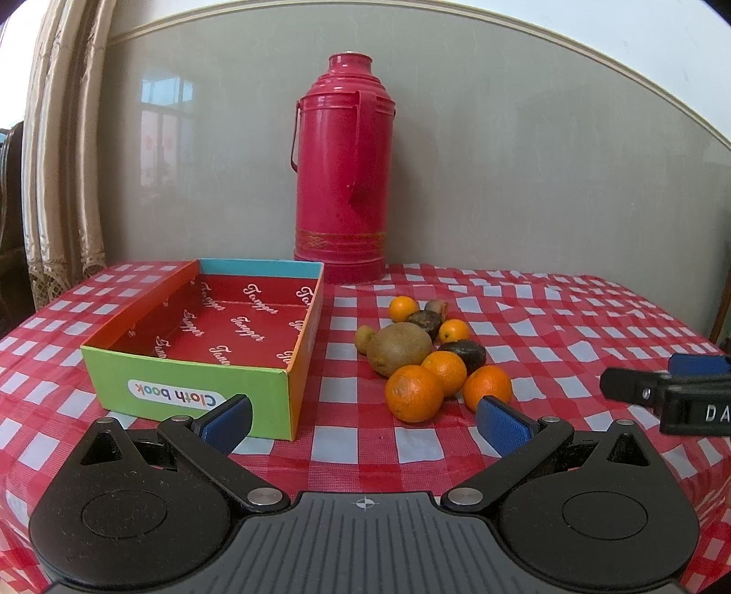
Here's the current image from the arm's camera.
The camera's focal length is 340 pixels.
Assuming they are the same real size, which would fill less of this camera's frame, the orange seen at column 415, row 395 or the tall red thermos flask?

the tall red thermos flask

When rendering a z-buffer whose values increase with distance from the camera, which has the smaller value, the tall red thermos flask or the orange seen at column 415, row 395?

the orange

